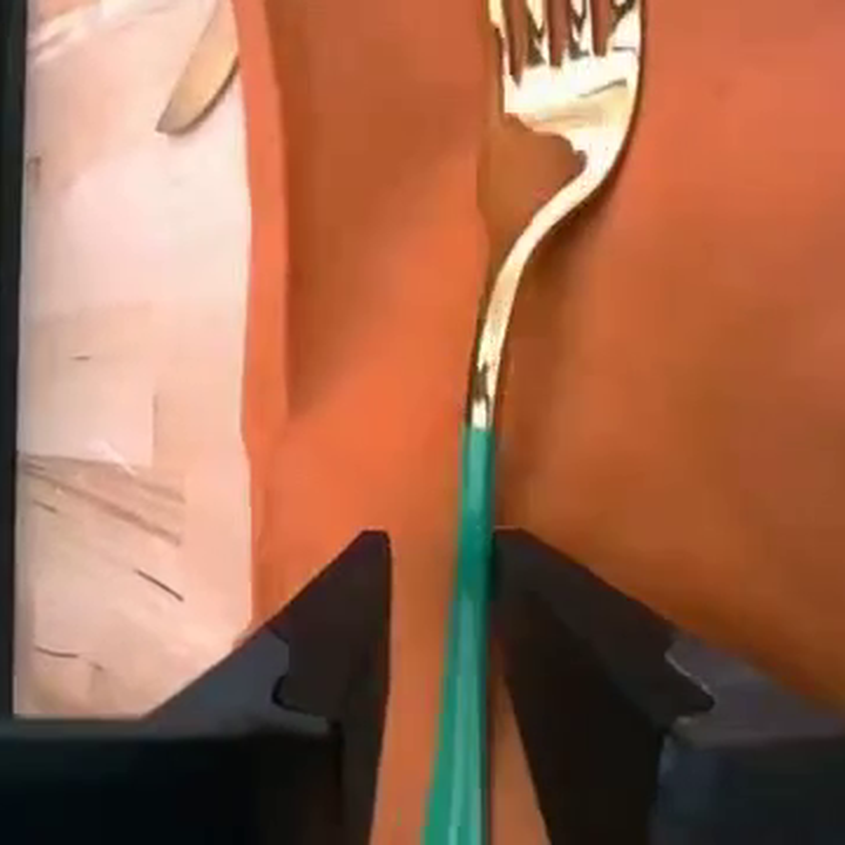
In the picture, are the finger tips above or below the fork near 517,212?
The finger tips appear below the fork near 517,212 in the picture.

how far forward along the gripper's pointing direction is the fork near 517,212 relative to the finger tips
Looks like 2.4 cm.

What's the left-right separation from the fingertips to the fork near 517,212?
Looks like 1.2 cm right.

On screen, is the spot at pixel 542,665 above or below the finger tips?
The spot at pixel 542,665 appears below the finger tips in the picture.

